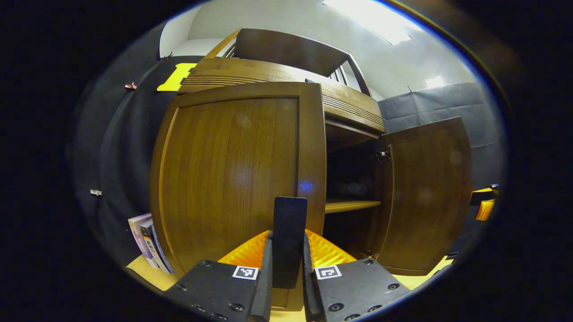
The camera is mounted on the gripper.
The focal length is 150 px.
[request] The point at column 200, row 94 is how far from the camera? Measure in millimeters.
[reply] 192mm.
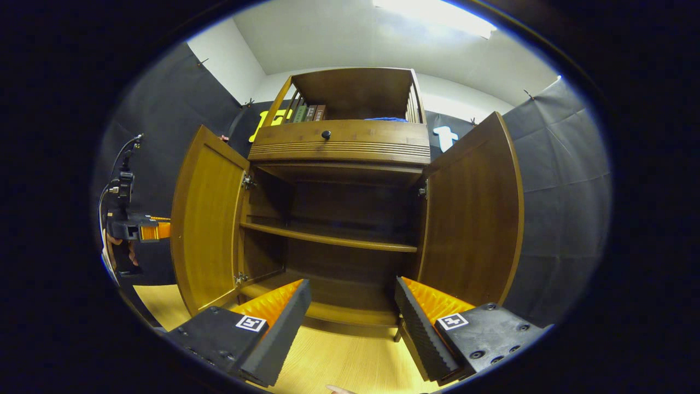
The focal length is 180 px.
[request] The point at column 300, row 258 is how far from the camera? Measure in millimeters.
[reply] 752mm.
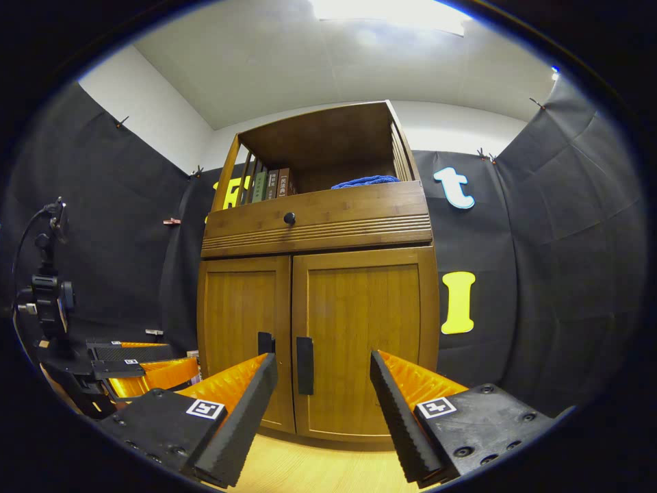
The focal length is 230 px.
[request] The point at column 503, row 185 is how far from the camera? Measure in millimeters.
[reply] 868mm.
